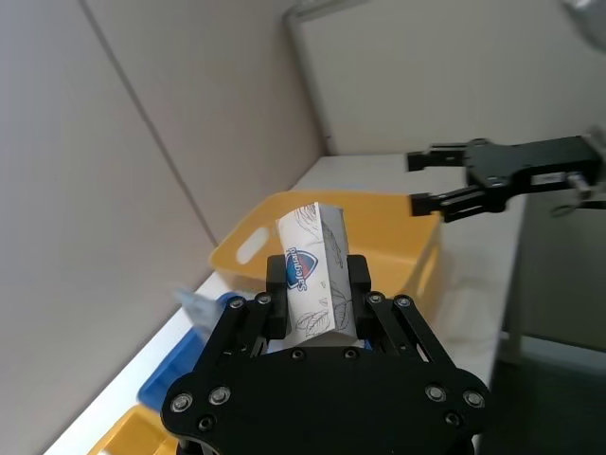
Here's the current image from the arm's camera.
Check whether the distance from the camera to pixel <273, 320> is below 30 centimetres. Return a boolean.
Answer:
true
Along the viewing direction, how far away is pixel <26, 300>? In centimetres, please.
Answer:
~45.8 centimetres
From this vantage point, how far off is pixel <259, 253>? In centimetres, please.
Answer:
~64.4 centimetres
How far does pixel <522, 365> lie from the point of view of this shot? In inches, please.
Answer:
~43.6 inches
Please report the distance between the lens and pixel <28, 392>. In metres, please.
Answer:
~0.471 metres
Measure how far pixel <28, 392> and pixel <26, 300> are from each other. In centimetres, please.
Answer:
~12.1 centimetres
